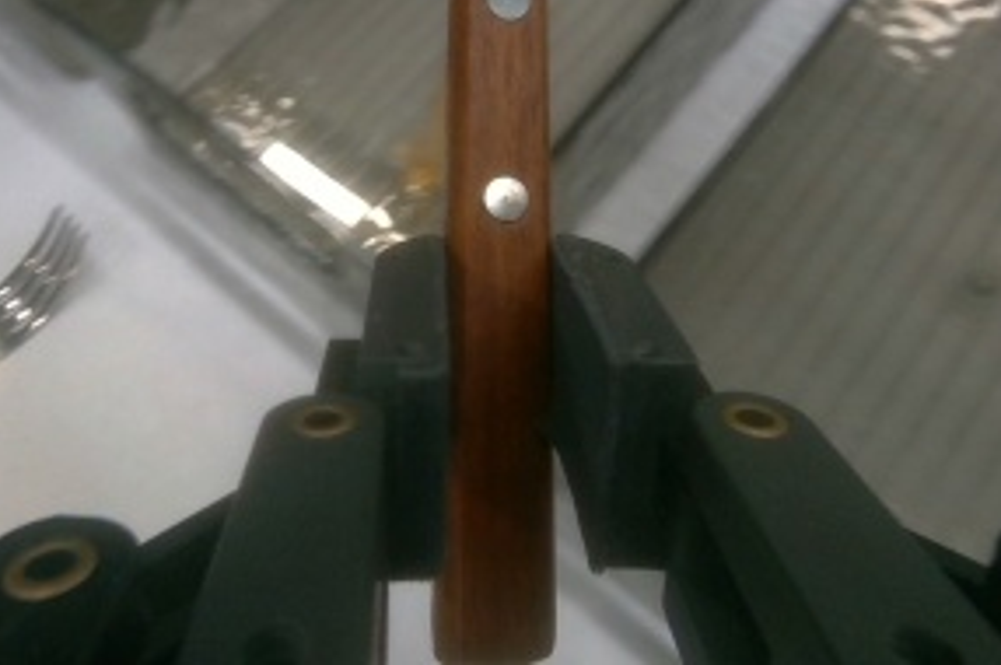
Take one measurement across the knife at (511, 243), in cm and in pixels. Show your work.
Real size: about 1.1 cm
Edges: (449, 243), (547, 243)
Apparent size = 547 - 449 = 98 px
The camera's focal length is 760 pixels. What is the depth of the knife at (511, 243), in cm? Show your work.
Depth = focal length * real size / apparent size = 760 * 1.1 / 98 = 8.5 cm
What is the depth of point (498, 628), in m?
0.083
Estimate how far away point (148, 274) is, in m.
0.258
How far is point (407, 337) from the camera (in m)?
0.075
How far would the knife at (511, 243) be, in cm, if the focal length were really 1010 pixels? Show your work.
Depth = focal length * real size / apparent size = 1010 * 1.1 / 98 = 11.3 cm
